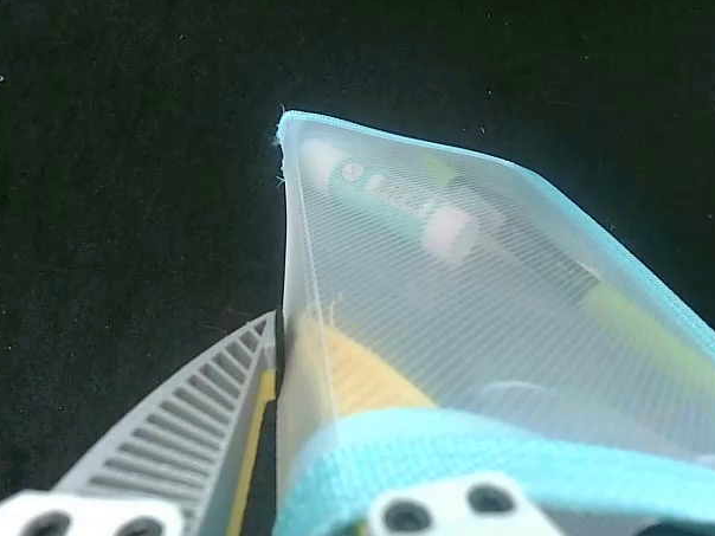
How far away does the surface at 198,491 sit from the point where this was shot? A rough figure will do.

0.09 metres

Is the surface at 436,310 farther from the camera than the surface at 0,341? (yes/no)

no

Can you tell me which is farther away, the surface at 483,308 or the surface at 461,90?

the surface at 461,90

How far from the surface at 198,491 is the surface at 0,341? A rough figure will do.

0.22 metres

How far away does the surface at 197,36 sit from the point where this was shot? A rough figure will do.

0.27 metres

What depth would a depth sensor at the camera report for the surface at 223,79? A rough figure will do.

0.27 metres

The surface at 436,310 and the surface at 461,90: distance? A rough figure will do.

0.13 metres

